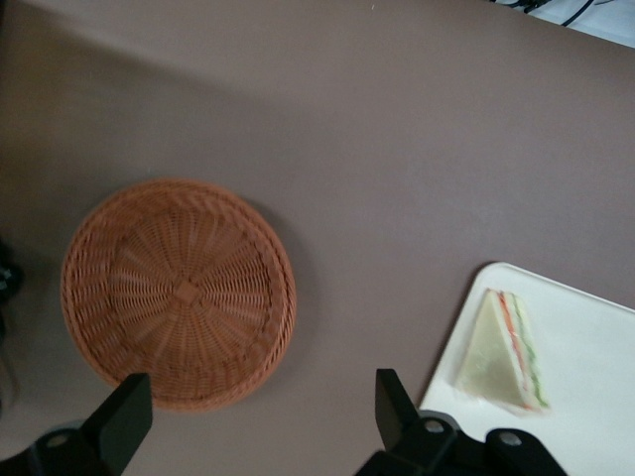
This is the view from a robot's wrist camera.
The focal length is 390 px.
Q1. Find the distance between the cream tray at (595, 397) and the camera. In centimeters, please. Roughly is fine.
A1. about 53 centimeters

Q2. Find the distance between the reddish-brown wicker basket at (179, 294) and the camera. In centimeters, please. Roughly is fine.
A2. about 51 centimeters

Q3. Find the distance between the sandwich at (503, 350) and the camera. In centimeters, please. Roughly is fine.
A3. about 52 centimeters

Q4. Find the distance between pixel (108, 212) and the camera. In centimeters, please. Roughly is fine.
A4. about 46 centimeters

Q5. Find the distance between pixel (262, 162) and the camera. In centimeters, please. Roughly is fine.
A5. about 50 centimeters

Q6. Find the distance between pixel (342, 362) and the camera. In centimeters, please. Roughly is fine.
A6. about 53 centimeters

